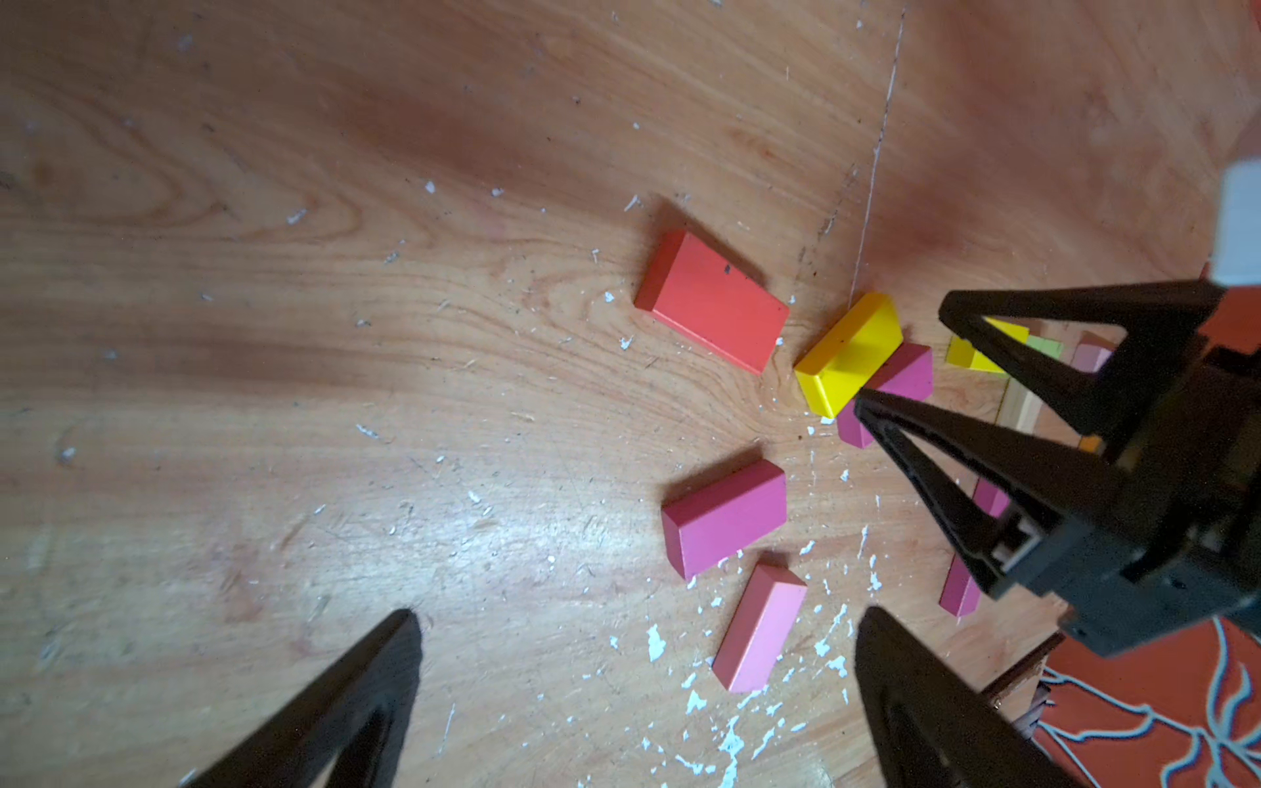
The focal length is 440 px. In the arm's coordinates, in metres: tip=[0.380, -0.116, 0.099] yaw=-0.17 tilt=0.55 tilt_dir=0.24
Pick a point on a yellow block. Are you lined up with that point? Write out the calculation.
Yellow block: pixel (860, 343)
Spot straight below the gripper: (531, 478)
Error right in the picture ~ 0.153 m
Error up in the picture ~ 0.036 m
Picture right, in the arm's axes = (cos(yaw), sin(yaw)) = (cos(-0.17), sin(-0.17)) = (0.986, -0.169)
Picture up, in the arm's axes = (-sin(yaw), cos(yaw)) = (0.169, 0.986)
Move = error right * picture right + error up * picture up = 0.153 * (0.986, -0.169) + 0.036 * (0.169, 0.986) = (0.157, 0.010) m
New position = tip + move = (0.380, -0.116) + (0.157, 0.010) = (0.537, -0.106) m
Distance to move = sqrt(0.157**2 + 0.010**2) = 0.157 m
Lined up (within 0.02 m)? 0.157 >= 0.02, so no
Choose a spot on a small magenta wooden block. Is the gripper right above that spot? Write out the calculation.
Small magenta wooden block: pixel (904, 379)
Spot straight below the gripper: (531, 478)
Error right in the picture ~ 0.192 m
Error up in the picture ~ 0.015 m
Picture right, in the arm's axes = (cos(yaw), sin(yaw)) = (cos(-0.17), sin(-0.17)) = (0.986, -0.169)
Picture up, in the arm's axes = (-sin(yaw), cos(yaw)) = (0.169, 0.986)
Move = error right * picture right + error up * picture up = 0.192 * (0.986, -0.169) + 0.015 * (0.169, 0.986) = (0.192, -0.018) m
New position = tip + move = (0.380, -0.116) + (0.192, -0.018) = (0.572, -0.134) m
Distance to move = sqrt(0.192**2 + (-0.018)**2) = 0.193 m
Lined up (within 0.02 m)? 0.193 >= 0.02, so no
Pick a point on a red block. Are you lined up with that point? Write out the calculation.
Red block: pixel (693, 293)
Spot straight below the gripper: (531, 478)
Error right in the picture ~ 0.056 m
Error up in the picture ~ 0.061 m
Picture right, in the arm's axes = (cos(yaw), sin(yaw)) = (cos(-0.17), sin(-0.17)) = (0.986, -0.169)
Picture up, in the arm's axes = (-sin(yaw), cos(yaw)) = (0.169, 0.986)
Move = error right * picture right + error up * picture up = 0.056 * (0.986, -0.169) + 0.061 * (0.169, 0.986) = (0.066, 0.051) m
New position = tip + move = (0.380, -0.116) + (0.066, 0.051) = (0.446, -0.065) m
Distance to move = sqrt(0.066**2 + 0.051**2) = 0.083 m
Lined up (within 0.02 m)? 0.083 >= 0.02, so no
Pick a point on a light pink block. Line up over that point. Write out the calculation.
Light pink block: pixel (768, 609)
Spot straight below the gripper: (531, 478)
Error right in the picture ~ 0.112 m
Error up in the picture ~ -0.090 m
Picture right, in the arm's axes = (cos(yaw), sin(yaw)) = (cos(-0.17), sin(-0.17)) = (0.986, -0.169)
Picture up, in the arm's axes = (-sin(yaw), cos(yaw)) = (0.169, 0.986)
Move = error right * picture right + error up * picture up = 0.112 * (0.986, -0.169) + (-0.090) * (0.169, 0.986) = (0.095, -0.108) m
New position = tip + move = (0.380, -0.116) + (0.095, -0.108) = (0.475, -0.224) m
Distance to move = sqrt(0.095**2 + (-0.108)**2) = 0.144 m
Lined up already (within 0.02 m)? 0.144 >= 0.02, so no
